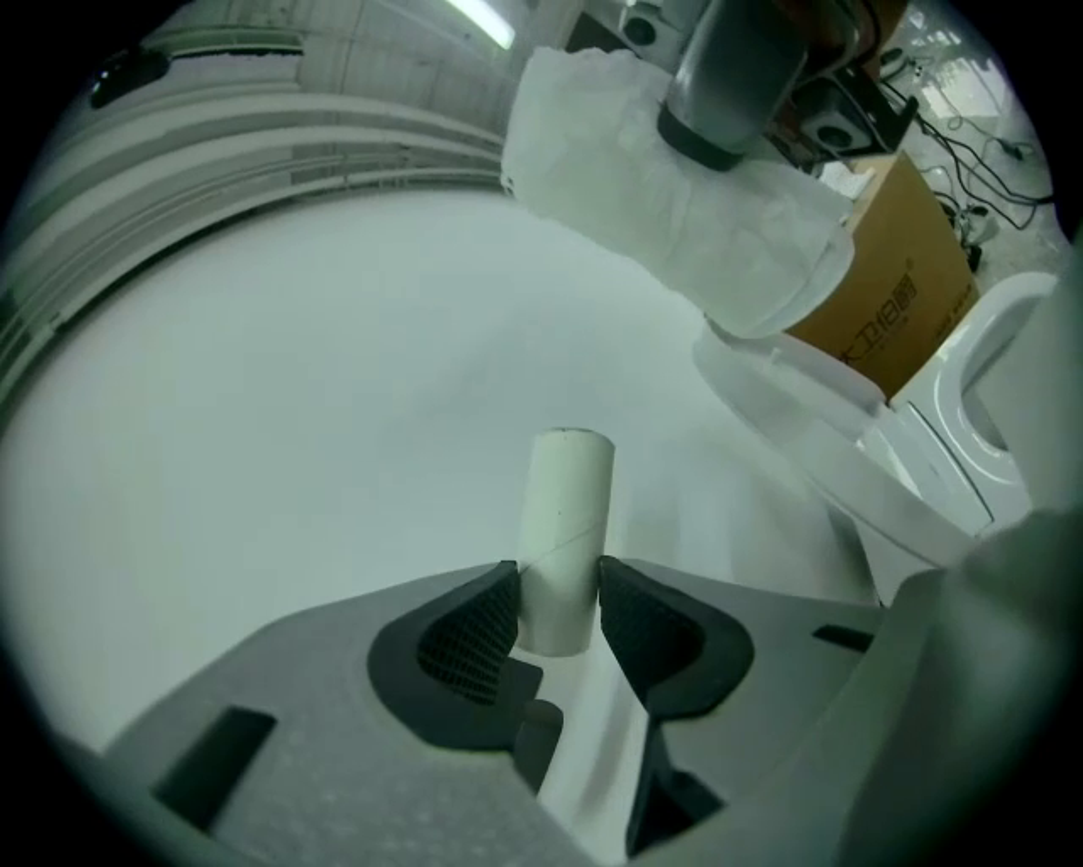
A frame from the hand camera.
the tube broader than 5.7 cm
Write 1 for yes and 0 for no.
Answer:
0
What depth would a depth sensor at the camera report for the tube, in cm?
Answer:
10.5
